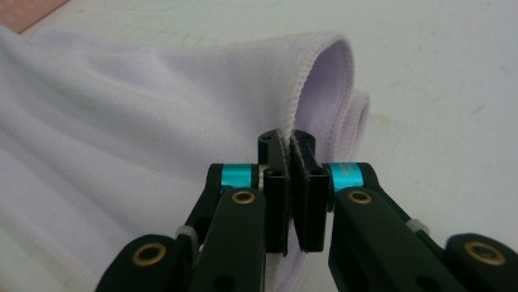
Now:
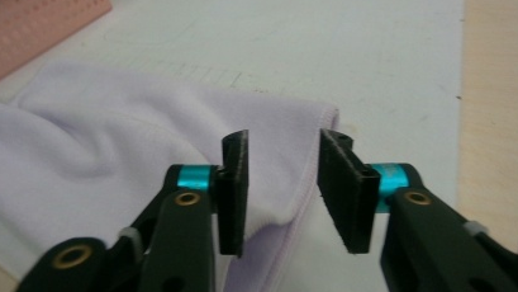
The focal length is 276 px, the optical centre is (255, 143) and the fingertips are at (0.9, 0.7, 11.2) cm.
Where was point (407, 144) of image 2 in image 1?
[454, 142]
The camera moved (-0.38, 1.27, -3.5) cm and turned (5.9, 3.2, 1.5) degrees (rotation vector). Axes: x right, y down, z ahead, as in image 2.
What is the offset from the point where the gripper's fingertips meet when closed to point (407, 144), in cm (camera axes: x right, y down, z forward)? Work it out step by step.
In image 1: (454, 142)
Lens distortion: small
Corrected for the turn = (454, 142) rotated by (-5.9, -3.2, -1.5) degrees = (432, 165)
Parallax in x = 432 - 407 = 25 px
Pixels from centre = 432 - 255 = 177 px
Depth = (focal length * move right - pixels from centre * move ahead) / parallax = (276 * (-0.38) - 177 * (-3.5)) / 25 = (-104.88 - (-619.5)) / 25 = 514.62 / 25 = 20.6 cm
Right of the camera = (x - centre x) * depth / focal length = (407 - 255) * 20.6 / 276 = 11.3 cm
Down from the camera = (y - centre y) * depth / focal length = (144 - 143) * 20.6 / 276 = 0.1 cm
Offset = (right, down, depth) - fingertips = (11.3, 0.1, 20.6) - (0.9, 0.7, 11.2) = (10.4, -0.6, 9.4) cm
Is that point where the fingertips would close? no
